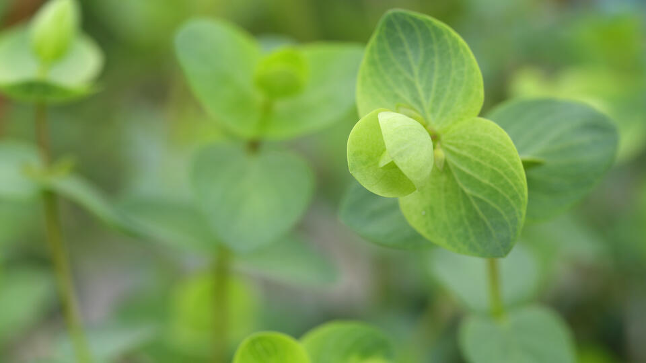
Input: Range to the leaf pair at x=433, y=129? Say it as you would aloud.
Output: one hundred fifty-six millimetres
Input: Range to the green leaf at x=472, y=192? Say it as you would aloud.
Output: one hundred fifty-three millimetres
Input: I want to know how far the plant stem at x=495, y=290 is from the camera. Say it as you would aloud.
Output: one hundred eighty-two millimetres
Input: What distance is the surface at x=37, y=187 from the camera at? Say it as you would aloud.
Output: one hundred ninety-eight millimetres
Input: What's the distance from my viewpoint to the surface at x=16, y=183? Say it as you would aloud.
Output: one hundred ninety-seven millimetres
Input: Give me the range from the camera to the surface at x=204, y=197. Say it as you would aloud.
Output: one hundred eighty-seven millimetres
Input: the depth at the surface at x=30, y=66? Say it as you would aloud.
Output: two hundred three millimetres
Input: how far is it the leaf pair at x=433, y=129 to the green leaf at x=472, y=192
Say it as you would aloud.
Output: twelve millimetres
